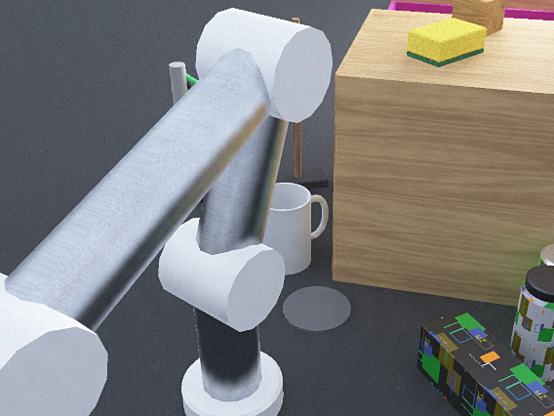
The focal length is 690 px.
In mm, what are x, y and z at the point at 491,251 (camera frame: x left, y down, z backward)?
(-291, 59, -918)

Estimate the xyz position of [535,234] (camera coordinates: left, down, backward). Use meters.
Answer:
(-0.341, 0.035, -0.886)

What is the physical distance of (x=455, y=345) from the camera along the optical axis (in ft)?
2.594

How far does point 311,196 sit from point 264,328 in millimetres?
217

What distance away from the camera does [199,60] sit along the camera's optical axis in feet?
2.173

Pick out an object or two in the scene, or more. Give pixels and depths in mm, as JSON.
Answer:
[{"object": "sponge", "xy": [446, 42], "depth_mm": 851}, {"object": "coaster", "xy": [316, 310], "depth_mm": 957}, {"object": "jar", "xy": [543, 319], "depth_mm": 769}]

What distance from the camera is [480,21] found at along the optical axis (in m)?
0.955

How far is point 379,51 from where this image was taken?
919mm

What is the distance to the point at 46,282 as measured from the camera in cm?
45.8

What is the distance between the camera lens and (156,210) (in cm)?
51.6

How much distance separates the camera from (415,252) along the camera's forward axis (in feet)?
3.123

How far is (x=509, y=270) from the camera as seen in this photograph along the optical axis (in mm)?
926

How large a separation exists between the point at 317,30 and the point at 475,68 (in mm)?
309

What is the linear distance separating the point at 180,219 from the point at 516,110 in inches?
18.30
